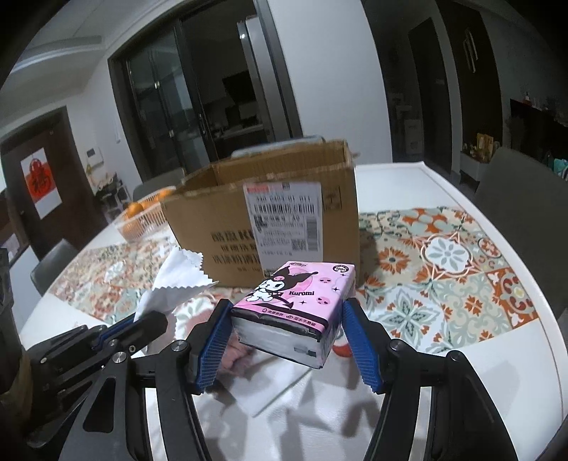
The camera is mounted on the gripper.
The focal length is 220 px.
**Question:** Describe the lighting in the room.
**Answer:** Fairly bright indoor light with darker areas in the background

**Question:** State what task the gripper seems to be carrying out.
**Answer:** Moving a pink pack near a cardboard box

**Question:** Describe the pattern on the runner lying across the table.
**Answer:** It has patchwork tiles with floral and geometric motifs in orange, red, teal and cream.

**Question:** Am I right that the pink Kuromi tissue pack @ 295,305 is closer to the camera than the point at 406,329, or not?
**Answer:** Yes.

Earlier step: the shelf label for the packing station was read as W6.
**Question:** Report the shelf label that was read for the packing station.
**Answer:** The shelf label was read as W6.

